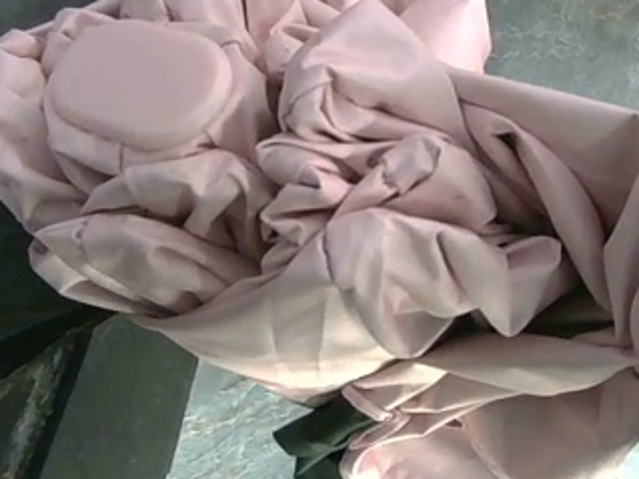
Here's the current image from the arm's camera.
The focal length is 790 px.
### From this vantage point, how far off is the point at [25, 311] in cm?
12.9cm

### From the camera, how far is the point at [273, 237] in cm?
9.1cm

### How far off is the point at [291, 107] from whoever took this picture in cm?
8.9cm

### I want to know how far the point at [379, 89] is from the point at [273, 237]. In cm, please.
2.1cm

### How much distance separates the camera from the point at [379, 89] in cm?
9.2cm

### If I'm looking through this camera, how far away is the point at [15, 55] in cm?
9.2cm

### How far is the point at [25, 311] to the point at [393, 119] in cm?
6.9cm

